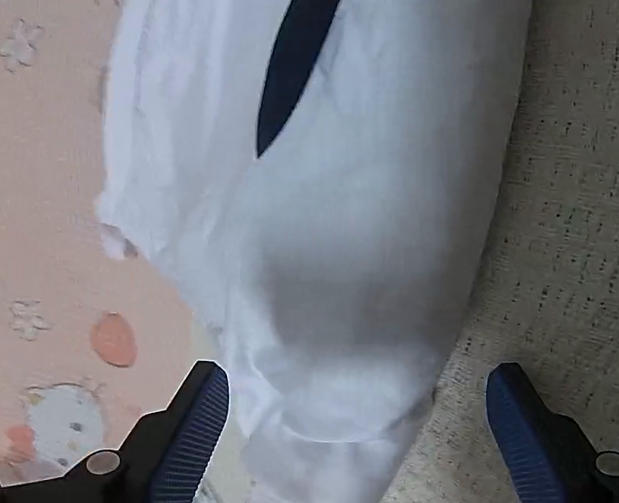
lens-to-spot at <1, 36> distance:
0.356 m
the spot at <559, 416> z-depth:
0.079 m
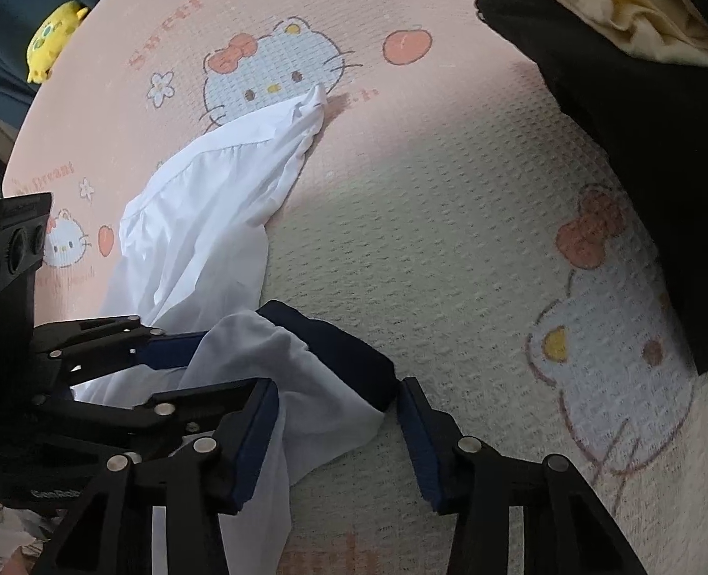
lens-to-spot at <410, 456> distance:
0.093 m
the spot at <521, 160> z-depth:
0.145 m
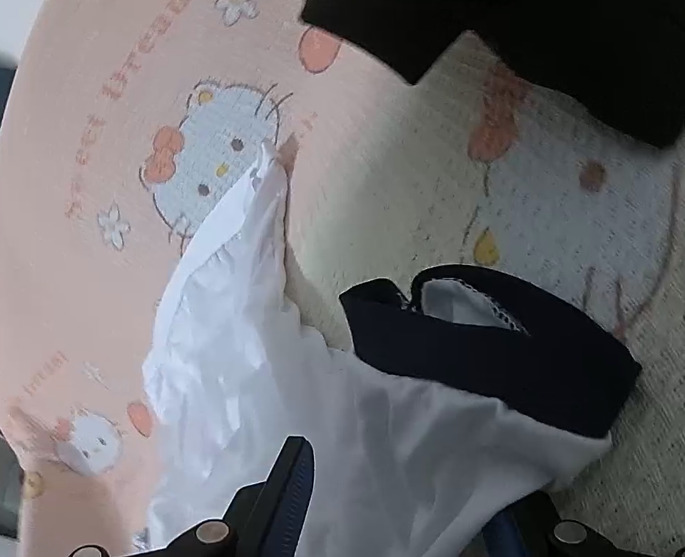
lens-to-spot at <448, 261> distance:
0.156 m
the spot at <439, 479> z-depth:
0.097 m
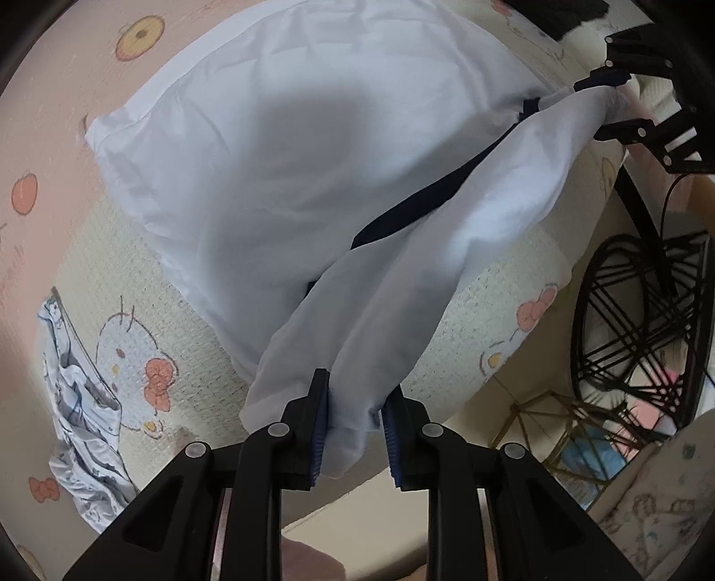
lens-to-spot at <297, 263> distance:
0.174 m
the spot at <127, 267> z-depth:
0.165 m
